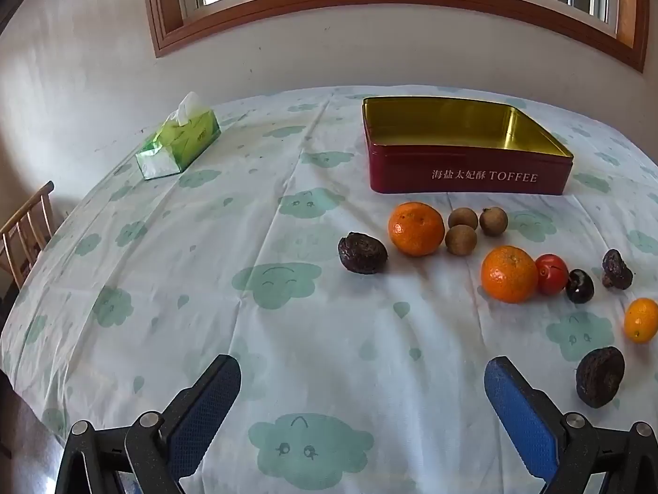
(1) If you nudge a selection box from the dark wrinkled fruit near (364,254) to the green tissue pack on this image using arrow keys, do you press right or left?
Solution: left
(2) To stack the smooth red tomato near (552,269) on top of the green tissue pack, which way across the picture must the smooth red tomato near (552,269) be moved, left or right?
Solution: left
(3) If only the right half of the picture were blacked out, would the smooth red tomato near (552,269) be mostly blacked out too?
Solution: yes
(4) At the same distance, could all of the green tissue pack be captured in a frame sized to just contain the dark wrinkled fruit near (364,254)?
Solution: no
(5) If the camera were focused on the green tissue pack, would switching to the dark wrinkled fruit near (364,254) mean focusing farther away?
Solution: no
